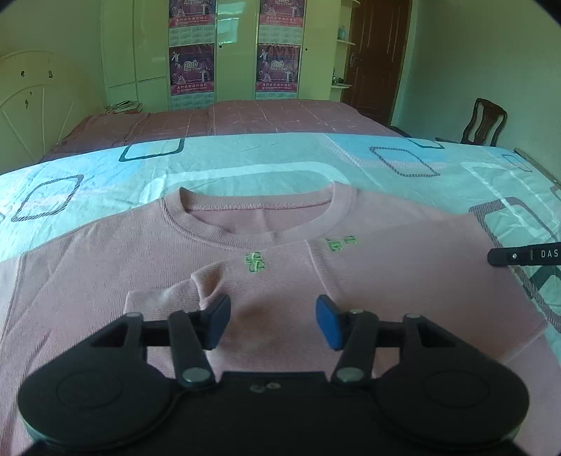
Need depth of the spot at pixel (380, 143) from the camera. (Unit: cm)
44.8 cm or so.
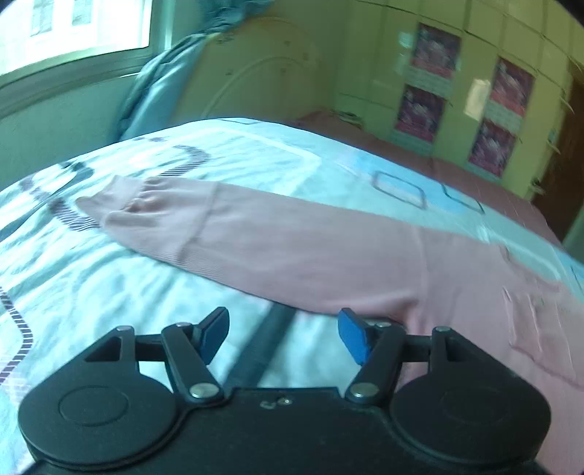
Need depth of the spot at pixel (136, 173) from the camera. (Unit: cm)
33.1 cm or so.
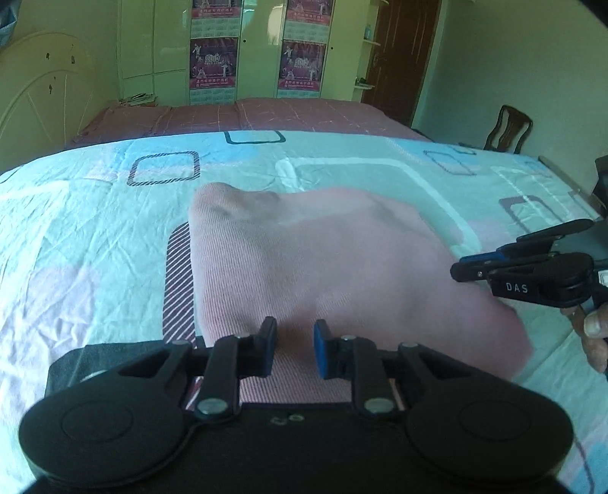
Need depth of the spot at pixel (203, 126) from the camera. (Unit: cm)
129.6 cm or so.
